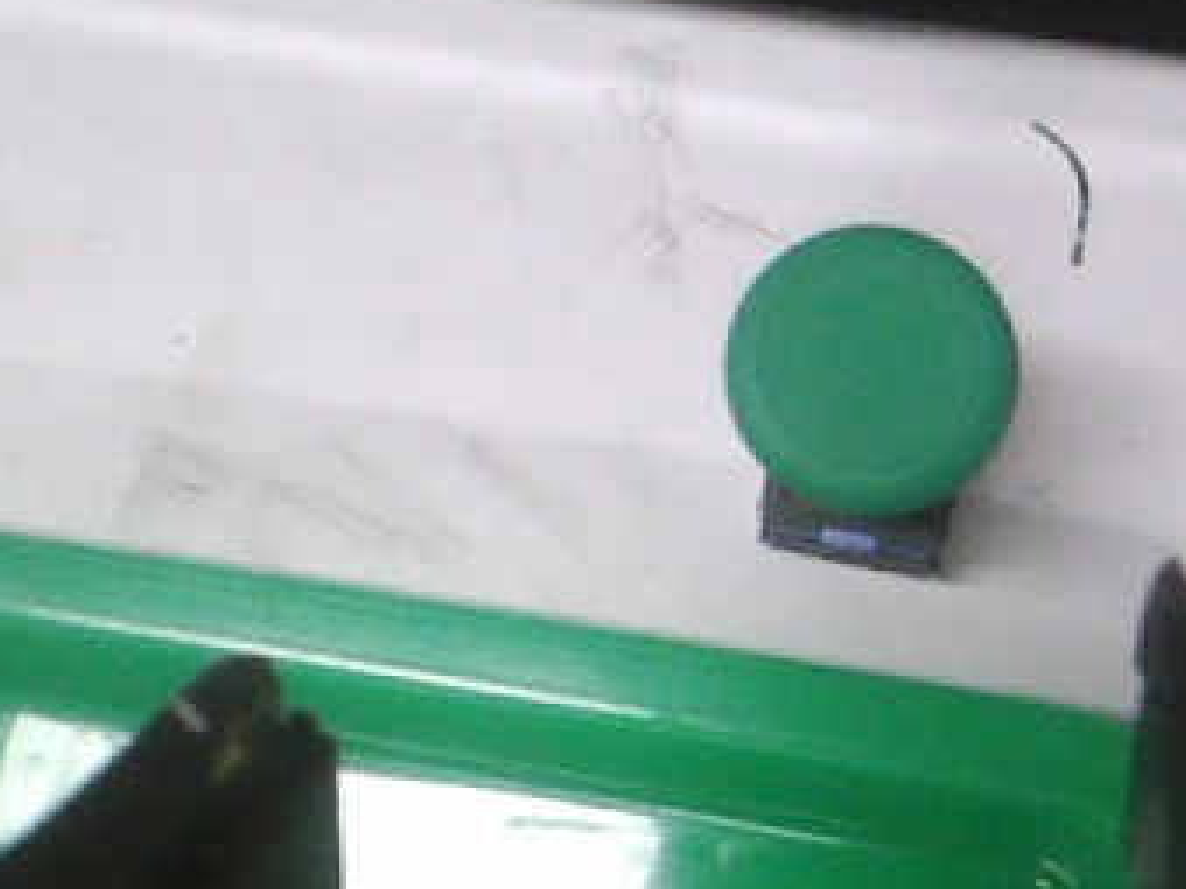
How wide is the green button at pixel [876, 355] from the gripper's point of view, in m?
=> 0.037
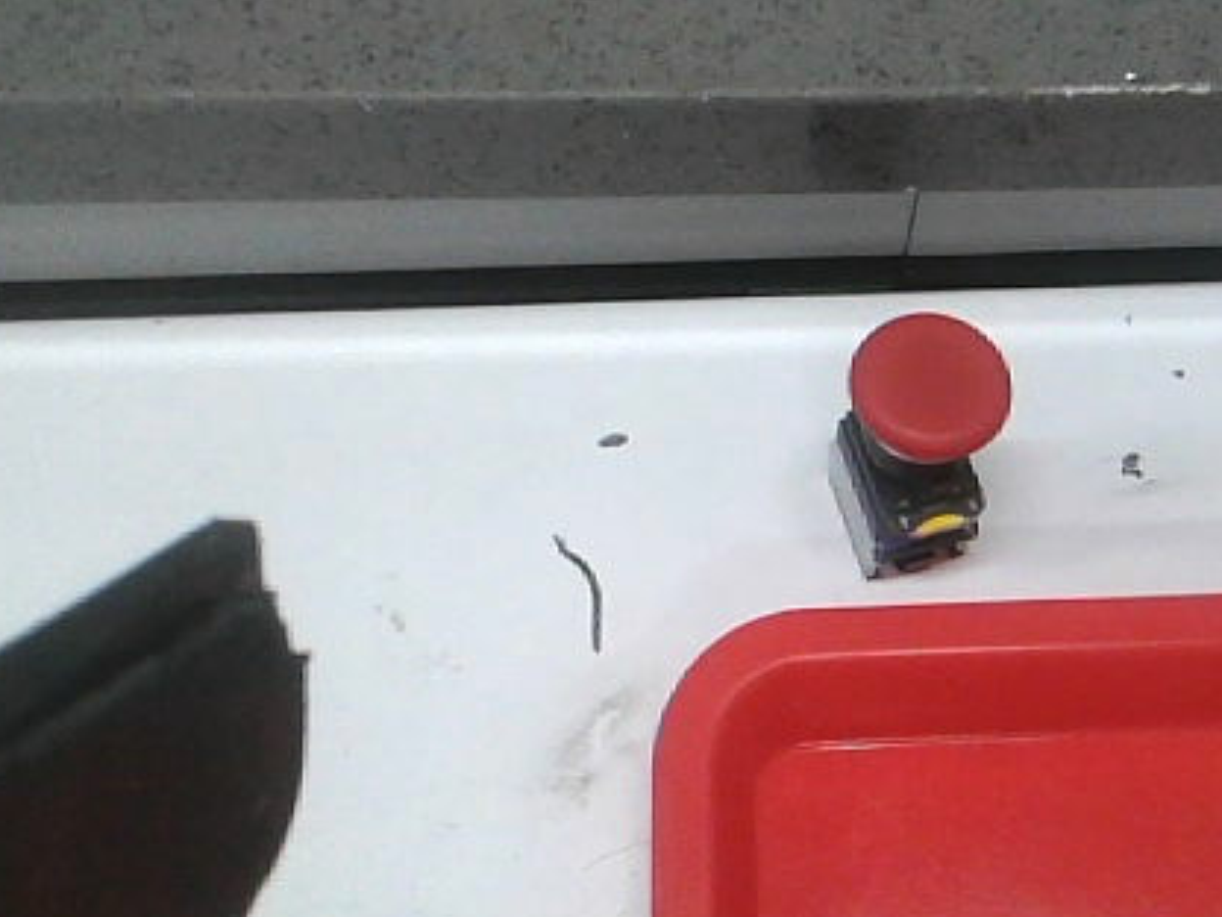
How wide is the red button at pixel [932, 389] from the gripper's point of view, in m?
=> 0.037
